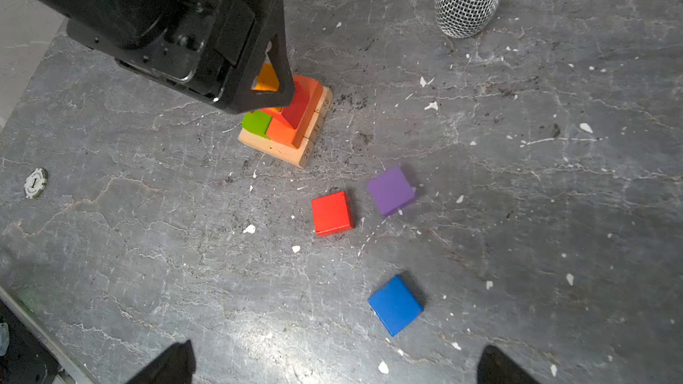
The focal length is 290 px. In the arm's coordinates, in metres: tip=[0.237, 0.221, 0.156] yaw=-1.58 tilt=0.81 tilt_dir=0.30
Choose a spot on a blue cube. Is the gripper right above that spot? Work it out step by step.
Blue cube: pixel (396, 304)
Where the gripper would land: (384, 316)
Error right in the picture ≈ 0.010 m
Error up in the picture ≈ 0.008 m
Picture right, in the arm's axes = (cos(yaw), sin(yaw)) = (cos(-1.58), sin(-1.58)) = (-0.009, -1.000)
Picture up, in the arm's axes = (-sin(yaw), cos(yaw)) = (1.000, -0.009)
Move = error right · picture right + error up · picture up = 0.010 · (-0.009, -1.000) + 0.008 · (1.000, -0.009) = (0.008, -0.010) m
Goal = tip + move = (0.237, 0.221) + (0.008, -0.010) = (0.245, 0.211) m
Distance to move = √(0.008² + (-0.010)²) = 0.013 m
Lined up (within 0.02 m)? 0.013 < 0.02, so yes
